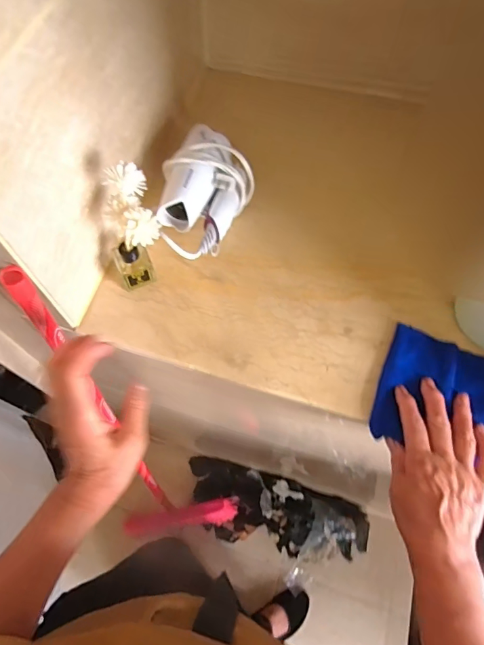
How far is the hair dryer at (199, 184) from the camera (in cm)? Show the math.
Edge pixels: (230, 142), (166, 243)
Real size ≈ 15.1 cm
Apparent size = √((230 − 166)² + (243 − 142)²) = 120 px
Focal length ≈ 410 px
Distance = focal length × real size / apparent size = 410 × 15.1 / 120 = 51.6 cm
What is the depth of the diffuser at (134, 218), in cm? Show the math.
Edge pixels: (118, 163), (148, 283)
Real size ≈ 14.1 cm
Apparent size = √((148 − 118)² + (283 − 163)²) = 124 px
Distance = focal length × real size / apparent size = 410 × 14.1 / 124 = 46.6 cm
